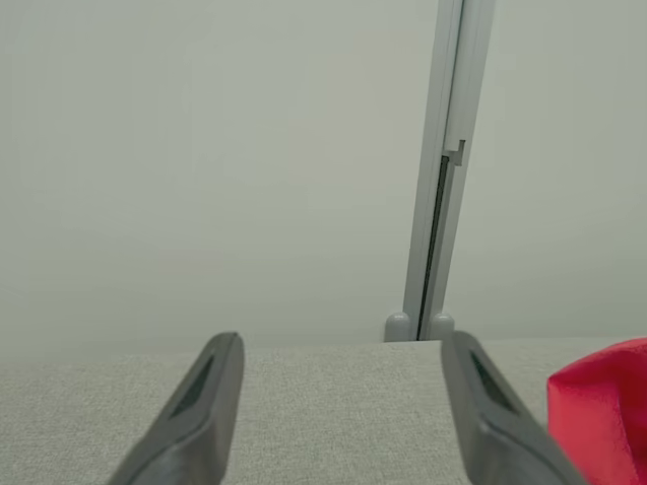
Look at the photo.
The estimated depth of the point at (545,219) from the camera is 745 mm.
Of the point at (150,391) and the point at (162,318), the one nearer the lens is the point at (150,391).
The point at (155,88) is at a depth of 643 mm.
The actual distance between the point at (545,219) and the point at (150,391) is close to 617 mm.
